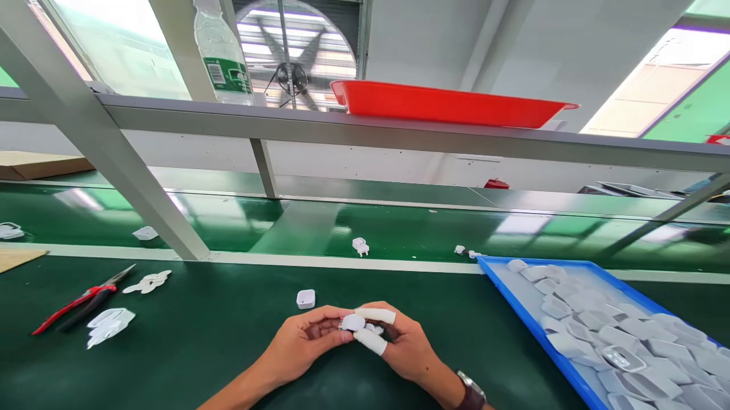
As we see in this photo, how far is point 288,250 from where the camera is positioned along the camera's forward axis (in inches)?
20.89

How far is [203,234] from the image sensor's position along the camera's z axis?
0.60 m

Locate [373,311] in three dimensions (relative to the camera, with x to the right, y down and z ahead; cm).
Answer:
(1.1, 22.0, 28.1)

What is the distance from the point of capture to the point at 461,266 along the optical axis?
1.547 feet

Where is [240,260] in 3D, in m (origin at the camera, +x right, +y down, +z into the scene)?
(-0.330, 0.189, 0.470)

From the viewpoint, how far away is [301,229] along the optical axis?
62.3 cm

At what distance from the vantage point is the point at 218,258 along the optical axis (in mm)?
481

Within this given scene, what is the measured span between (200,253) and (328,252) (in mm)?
335

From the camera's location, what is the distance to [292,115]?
0.27m

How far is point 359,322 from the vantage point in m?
0.27

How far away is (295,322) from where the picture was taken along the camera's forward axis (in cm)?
25.3

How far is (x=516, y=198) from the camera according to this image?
249.6cm

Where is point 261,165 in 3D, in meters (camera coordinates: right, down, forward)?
(-0.421, -0.216, 0.725)
